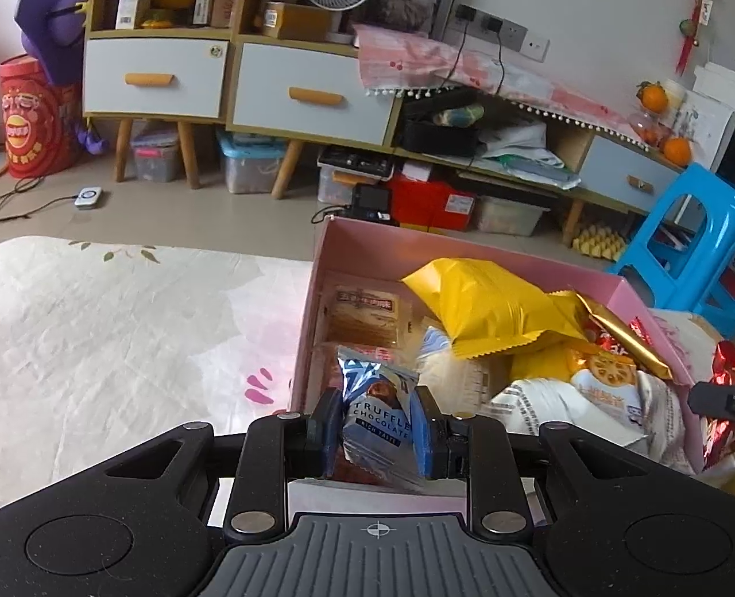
Tell me the distance from the viewpoint to pixel <277, 521>. 61mm
the depth at pixel <537, 140>? 1039mm
i need the depth for pixel <657, 563> 42mm
From this vantage point, how far off is pixel <389, 358>? 219mm
